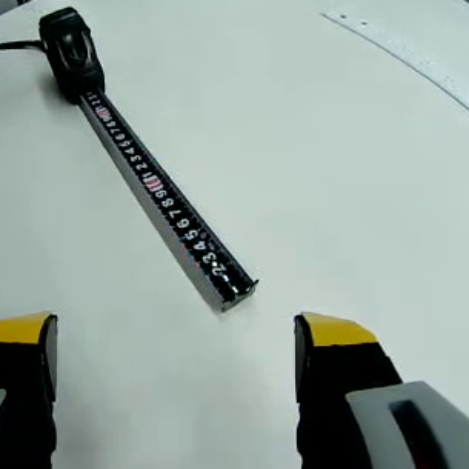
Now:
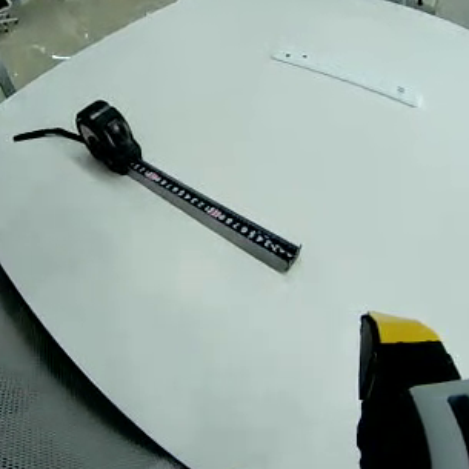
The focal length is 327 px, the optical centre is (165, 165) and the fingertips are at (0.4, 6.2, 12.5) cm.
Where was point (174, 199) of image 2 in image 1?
[114, 150]
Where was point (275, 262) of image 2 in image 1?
[211, 291]
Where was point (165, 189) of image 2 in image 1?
[108, 134]
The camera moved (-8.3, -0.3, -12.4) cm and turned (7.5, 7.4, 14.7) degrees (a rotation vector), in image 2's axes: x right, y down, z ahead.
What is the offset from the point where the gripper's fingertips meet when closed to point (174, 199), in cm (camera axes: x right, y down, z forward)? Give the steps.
Match in image 1: (114, 150)
Lens distortion: small
With the camera's turn undone = (114, 150) rotated by (-7.5, -7.4, -14.7) degrees = (73, 212)
Parallax in x = 73 - 174 = -101 px
Pixels from centre = 73 - 165 = -92 px
Depth = (focal length * move right - pixels from centre * move ahead) / parallax = (327 * (-8.3) - (-92) * (-12.4)) / (-101) = (-2714.1 - 1140.8) / (-101) = -3854.9 / (-101) = 38.2 cm
Right of the camera = (x - centre x) * depth / focal length = (174 - 165) * 38.2 / 327 = 1.1 cm
Down from the camera = (y - centre y) * depth / focal length = (199 - 165) * 38.2 / 327 = 4.0 cm
From the fingertips = (right, down, depth) - fingertips = (1.1, 4.0, 38.2) - (0.4, 6.2, 12.5) = (0.7, -2.2, 25.7) cm
Between the fingers? no
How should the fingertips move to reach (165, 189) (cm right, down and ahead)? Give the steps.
Match in image 1: (108, 134)
Lens distortion: small
With the camera's turn undone = (108, 134) rotated by (-7.5, -7.4, -14.7) degrees = (63, 198)
Parallax in x = 63 - 165 = -102 px
Pixels from centre = 63 - 165 = -102 px
Depth = (focal length * move right - pixels from centre * move ahead) / parallax = (327 * (-8.3) - (-102) * (-12.4)) / (-102) = (-2714.1 - 1264.8) / (-102) = -3978.9 / (-102) = 39.0 cm
Right of the camera = (x - centre x) * depth / focal length = (165 - 165) * 39.0 / 327 = 0.0 cm
Down from the camera = (y - centre y) * depth / focal length = (189 - 165) * 39.0 / 327 = 2.9 cm
From the fingertips = (right, down, depth) - fingertips = (0.0, 2.9, 39.0) - (0.4, 6.2, 12.5) = (-0.4, -3.3, 26.5) cm
Between the fingers? no
